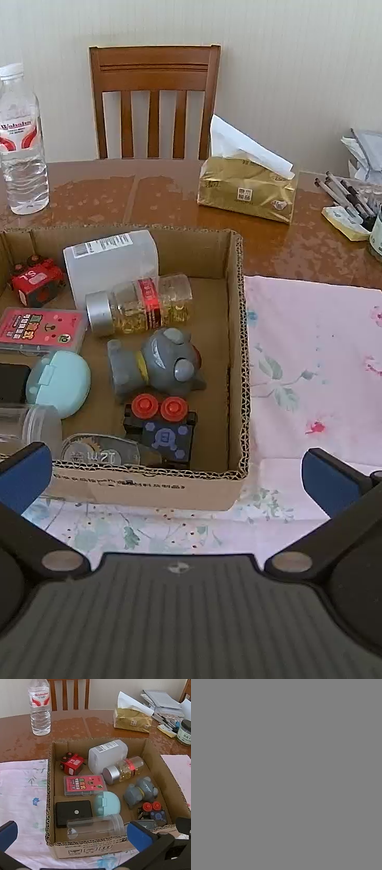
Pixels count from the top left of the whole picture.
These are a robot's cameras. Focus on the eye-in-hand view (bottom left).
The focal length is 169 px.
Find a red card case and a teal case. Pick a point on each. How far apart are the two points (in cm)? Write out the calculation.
Red card case: pixel (84, 785), depth ≈ 34.6 cm
Teal case: pixel (107, 803), depth ≈ 30.5 cm
Difference across the image ≈ 5.1 cm
Depth difference = 34.6 - 30.5 = 4.1 cm
Distance = √(difference across the image² + depth difference²) = √(5.1² + 4.1²) = 6.5 cm
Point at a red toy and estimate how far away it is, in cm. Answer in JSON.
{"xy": [72, 764], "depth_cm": 36.8}
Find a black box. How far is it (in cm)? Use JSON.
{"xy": [73, 812], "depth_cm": 30.8}
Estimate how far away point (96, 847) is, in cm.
24.0
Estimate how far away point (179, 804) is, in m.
0.274
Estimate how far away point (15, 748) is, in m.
0.483
